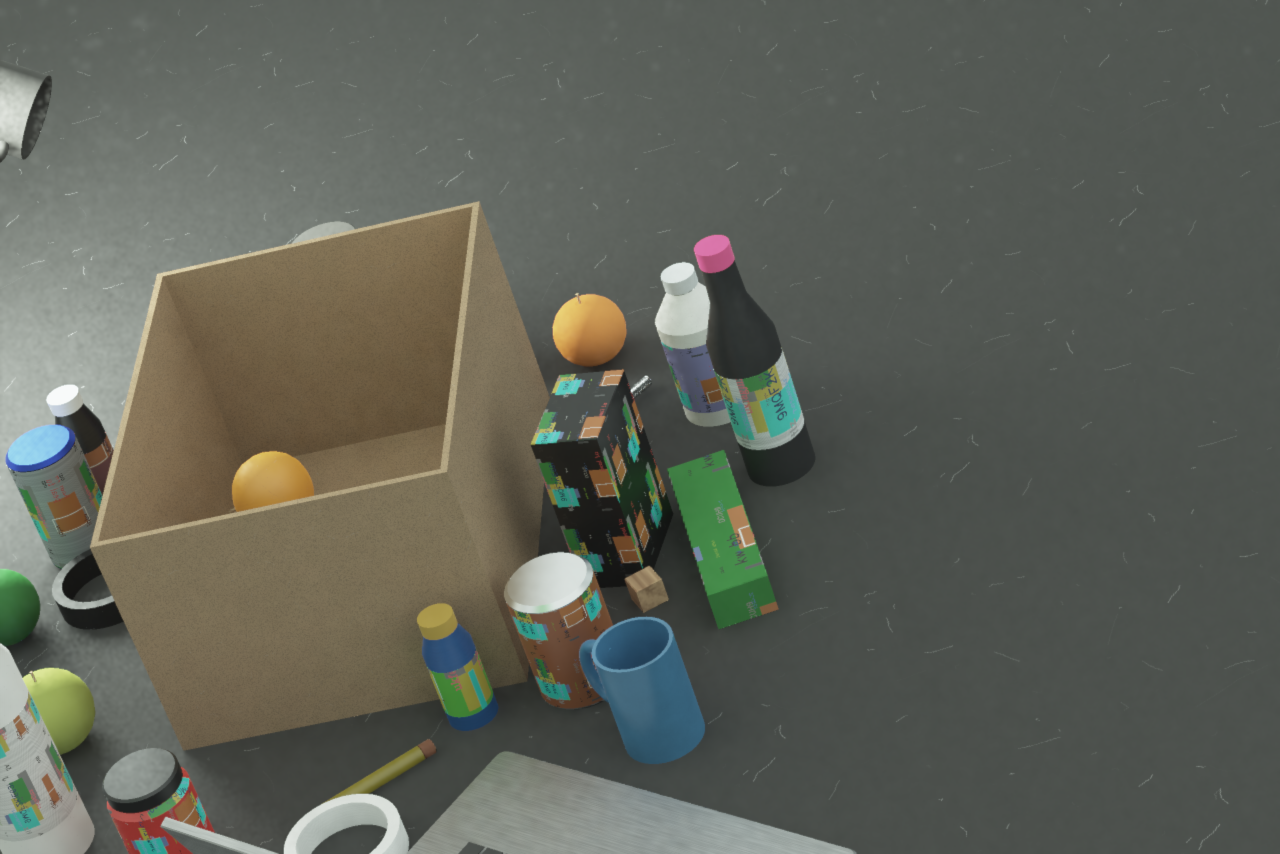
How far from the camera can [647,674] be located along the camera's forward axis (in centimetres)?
284.8

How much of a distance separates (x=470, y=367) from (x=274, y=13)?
118.3 centimetres

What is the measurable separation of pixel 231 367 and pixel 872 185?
0.635 metres

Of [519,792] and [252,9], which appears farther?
[252,9]

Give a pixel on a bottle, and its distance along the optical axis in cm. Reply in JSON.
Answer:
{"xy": [752, 373], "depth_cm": 308.5}

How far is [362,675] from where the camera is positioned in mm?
3031

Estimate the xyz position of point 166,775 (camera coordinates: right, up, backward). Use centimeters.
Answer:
(-37.1, -27.3, -289.7)

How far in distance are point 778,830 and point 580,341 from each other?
0.699 m

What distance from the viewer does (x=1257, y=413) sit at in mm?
3048

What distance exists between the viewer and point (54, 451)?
328.4 cm

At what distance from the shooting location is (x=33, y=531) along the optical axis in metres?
3.418

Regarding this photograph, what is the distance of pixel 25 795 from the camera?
9.693 ft

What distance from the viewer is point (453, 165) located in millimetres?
3751

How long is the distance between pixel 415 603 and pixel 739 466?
0.354 metres

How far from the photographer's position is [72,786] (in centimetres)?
300.0

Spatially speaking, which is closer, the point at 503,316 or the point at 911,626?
the point at 911,626

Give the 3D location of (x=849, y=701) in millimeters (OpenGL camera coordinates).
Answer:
(164, -215, -2895)

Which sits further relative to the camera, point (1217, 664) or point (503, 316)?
point (503, 316)
